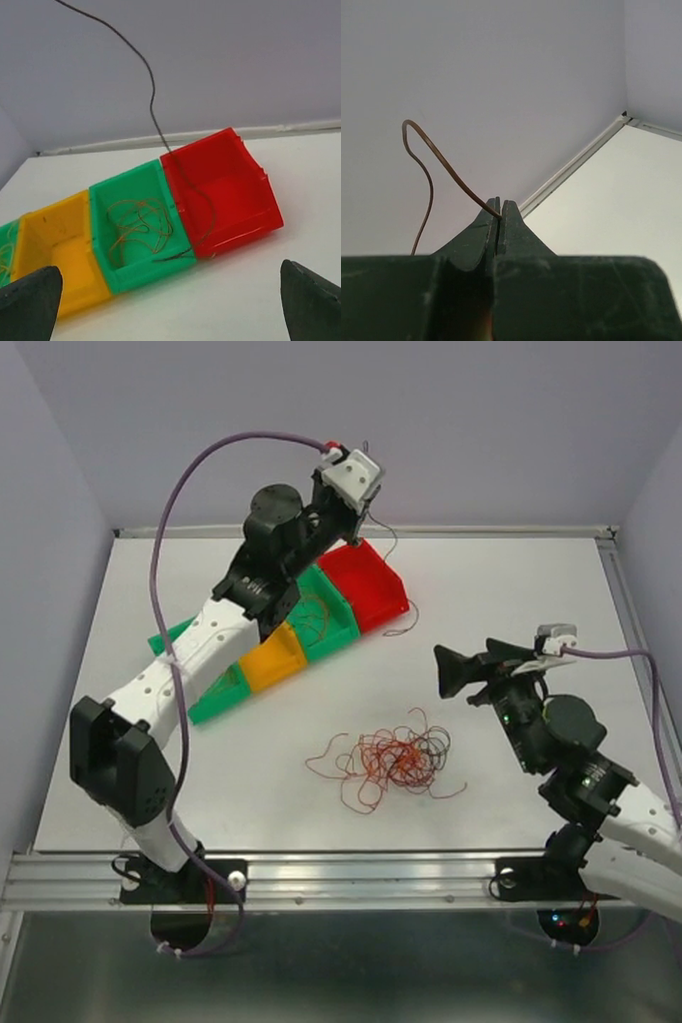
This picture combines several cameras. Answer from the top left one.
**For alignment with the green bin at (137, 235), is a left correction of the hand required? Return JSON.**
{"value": true}

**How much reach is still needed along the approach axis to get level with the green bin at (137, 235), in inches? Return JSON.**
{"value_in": 11.2}

